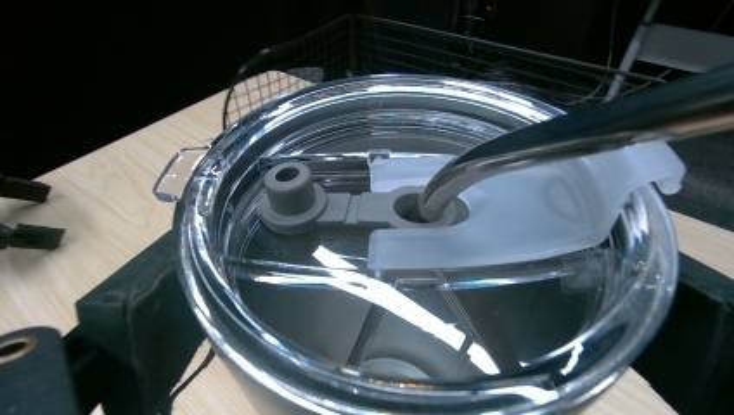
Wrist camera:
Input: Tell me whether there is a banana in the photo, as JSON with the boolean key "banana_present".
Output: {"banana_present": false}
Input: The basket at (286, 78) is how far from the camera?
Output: approx. 68.5 cm
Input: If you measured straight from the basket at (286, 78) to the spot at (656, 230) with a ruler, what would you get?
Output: approx. 69.1 cm
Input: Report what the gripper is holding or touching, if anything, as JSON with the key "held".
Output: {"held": "tumbler with a clear lid"}
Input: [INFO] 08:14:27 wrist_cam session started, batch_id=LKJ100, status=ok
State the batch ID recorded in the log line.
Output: LKJ100
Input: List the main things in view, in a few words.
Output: tumbler with clear lid, metal straw, wire basket, wooden table, dark gripper parts
